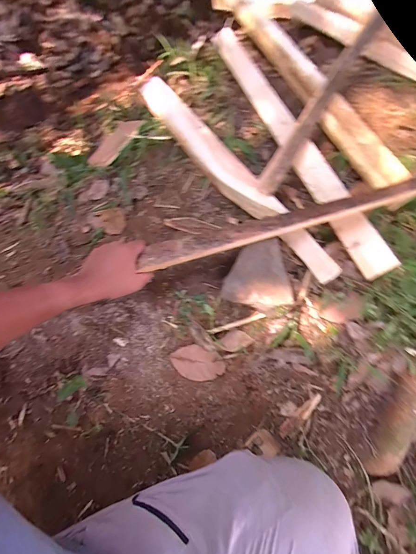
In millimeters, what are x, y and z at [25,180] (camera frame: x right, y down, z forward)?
(-681, -360, 1048)

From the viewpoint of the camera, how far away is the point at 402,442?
1.599 feet

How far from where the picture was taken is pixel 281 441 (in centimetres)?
56.5

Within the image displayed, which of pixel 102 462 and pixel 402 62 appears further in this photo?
pixel 402 62

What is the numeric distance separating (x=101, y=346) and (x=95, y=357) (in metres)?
0.022

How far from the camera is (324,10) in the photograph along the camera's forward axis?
2.329 ft

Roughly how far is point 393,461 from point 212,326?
0.393 metres

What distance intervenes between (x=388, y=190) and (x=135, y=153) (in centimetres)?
60.3

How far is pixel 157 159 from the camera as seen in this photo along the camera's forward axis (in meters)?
0.729

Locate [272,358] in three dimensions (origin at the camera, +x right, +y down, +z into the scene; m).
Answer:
(0.125, 0.158, 0.552)

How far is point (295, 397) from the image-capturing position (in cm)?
56.4

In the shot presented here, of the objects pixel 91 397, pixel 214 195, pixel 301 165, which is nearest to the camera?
pixel 91 397

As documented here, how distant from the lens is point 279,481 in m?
0.429

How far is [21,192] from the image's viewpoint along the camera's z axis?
1.005m

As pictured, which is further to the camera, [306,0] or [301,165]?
[306,0]

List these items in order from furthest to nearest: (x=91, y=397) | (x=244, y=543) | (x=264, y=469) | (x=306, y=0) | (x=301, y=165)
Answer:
(x=306, y=0) > (x=301, y=165) > (x=91, y=397) > (x=264, y=469) > (x=244, y=543)

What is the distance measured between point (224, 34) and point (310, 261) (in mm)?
609

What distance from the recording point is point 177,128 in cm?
69.1

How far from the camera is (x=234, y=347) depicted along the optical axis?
1.751ft

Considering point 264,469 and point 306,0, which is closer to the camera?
point 264,469

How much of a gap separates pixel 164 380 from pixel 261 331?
0.210 m

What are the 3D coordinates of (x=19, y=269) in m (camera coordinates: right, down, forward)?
(-0.424, -0.018, 0.636)

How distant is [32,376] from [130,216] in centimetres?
38.0
